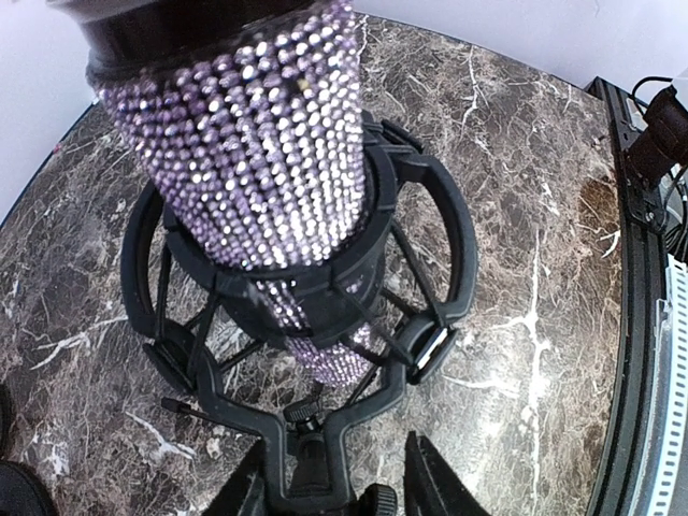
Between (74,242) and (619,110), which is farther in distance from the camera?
(619,110)

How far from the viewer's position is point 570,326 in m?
0.297

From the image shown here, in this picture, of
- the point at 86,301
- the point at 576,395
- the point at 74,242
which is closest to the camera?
the point at 576,395

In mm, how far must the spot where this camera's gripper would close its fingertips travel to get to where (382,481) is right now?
192

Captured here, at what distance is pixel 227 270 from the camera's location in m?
0.084

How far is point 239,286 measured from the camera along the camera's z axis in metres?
0.084

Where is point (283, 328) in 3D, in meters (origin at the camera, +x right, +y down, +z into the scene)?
(-0.014, 0.019, 0.100)

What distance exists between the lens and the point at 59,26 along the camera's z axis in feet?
1.040

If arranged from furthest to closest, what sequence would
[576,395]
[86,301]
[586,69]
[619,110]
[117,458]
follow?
[586,69] > [619,110] > [86,301] > [576,395] > [117,458]

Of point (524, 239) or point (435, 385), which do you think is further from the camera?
point (524, 239)

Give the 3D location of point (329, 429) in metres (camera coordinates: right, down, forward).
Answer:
(-0.001, 0.043, 0.087)

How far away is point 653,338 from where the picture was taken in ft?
0.947

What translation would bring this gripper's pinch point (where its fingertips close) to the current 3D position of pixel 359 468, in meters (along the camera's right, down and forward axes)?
(0.016, 0.103, 0.156)

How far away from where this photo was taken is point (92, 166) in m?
0.364

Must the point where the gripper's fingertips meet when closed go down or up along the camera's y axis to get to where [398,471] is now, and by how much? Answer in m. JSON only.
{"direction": "down", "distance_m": 0.107}

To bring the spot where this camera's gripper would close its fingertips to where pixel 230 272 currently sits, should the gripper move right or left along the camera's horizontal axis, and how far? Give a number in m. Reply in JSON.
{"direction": "left", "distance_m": 0.027}

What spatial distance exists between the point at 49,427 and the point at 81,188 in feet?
0.854

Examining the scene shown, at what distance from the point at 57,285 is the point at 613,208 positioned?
24.78 inches

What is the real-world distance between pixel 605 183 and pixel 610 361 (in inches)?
9.00

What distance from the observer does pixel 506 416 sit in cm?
26.4

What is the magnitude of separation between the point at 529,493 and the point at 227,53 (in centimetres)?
34.3

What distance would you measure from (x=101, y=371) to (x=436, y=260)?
0.317 m

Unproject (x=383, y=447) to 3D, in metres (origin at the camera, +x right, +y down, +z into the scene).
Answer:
(0.037, 0.144, 0.255)

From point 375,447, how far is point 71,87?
0.571m

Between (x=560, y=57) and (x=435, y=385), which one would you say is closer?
(x=435, y=385)

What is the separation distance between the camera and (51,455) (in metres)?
0.232

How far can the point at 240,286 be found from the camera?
0.084 metres
